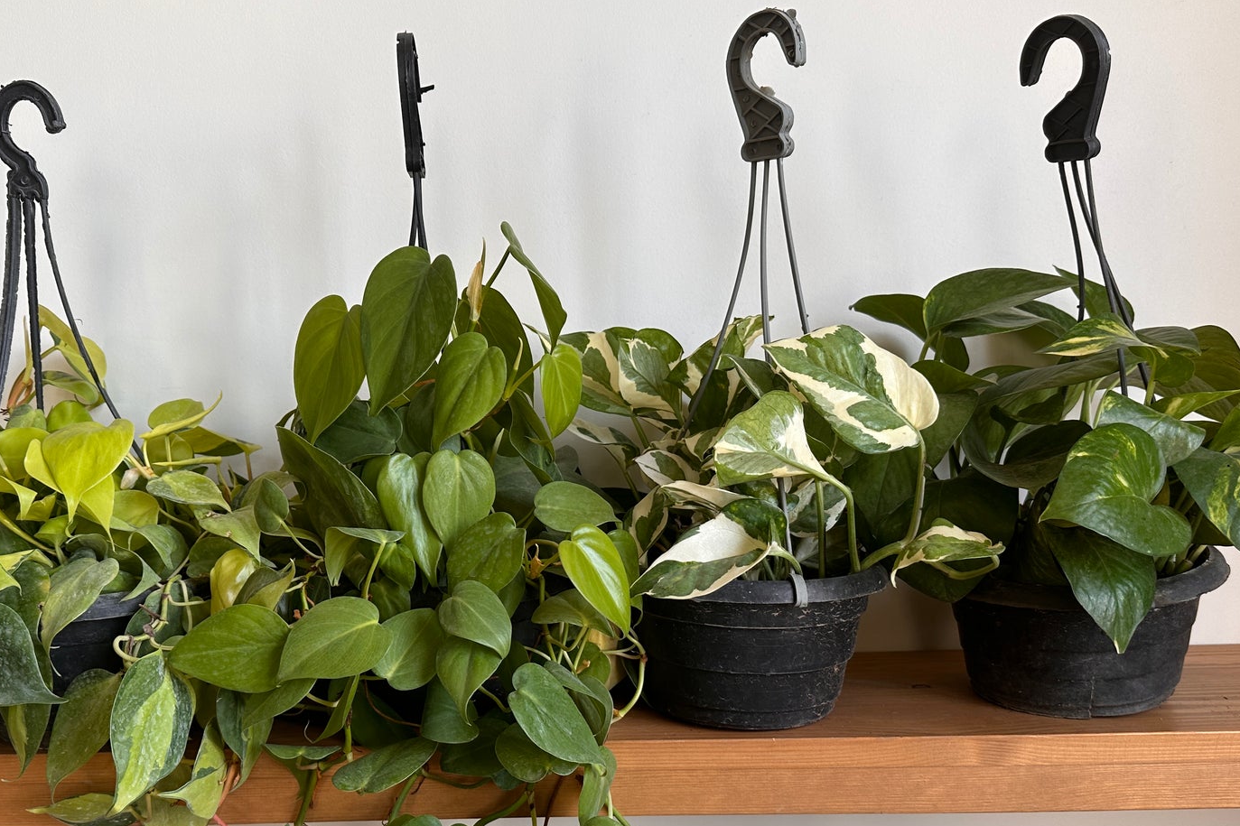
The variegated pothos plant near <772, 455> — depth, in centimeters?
75.6cm or so.
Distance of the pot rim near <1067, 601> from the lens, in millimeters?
840mm.
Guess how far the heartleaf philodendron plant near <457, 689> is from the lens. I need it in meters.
Looks like 0.732m.
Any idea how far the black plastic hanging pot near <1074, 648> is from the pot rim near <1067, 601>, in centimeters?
3.6cm or so.
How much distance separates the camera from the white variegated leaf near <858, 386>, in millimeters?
Somewhere near 773mm.
